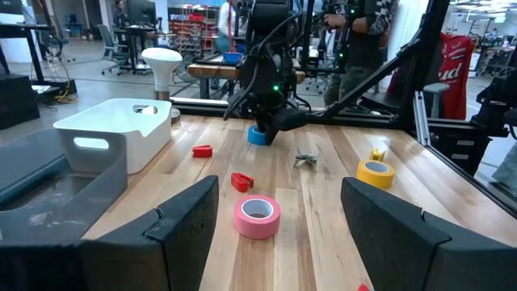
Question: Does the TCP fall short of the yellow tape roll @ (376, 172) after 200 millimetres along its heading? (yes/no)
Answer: yes

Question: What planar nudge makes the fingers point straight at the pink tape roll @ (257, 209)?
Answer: 15 millimetres left, 140 millimetres down

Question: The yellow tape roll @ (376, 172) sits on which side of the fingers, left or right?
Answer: right

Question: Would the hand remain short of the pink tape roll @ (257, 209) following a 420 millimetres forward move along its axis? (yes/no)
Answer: no

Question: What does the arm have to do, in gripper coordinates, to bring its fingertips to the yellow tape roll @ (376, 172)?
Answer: 185 millimetres right, 135 millimetres down, 306 millimetres forward

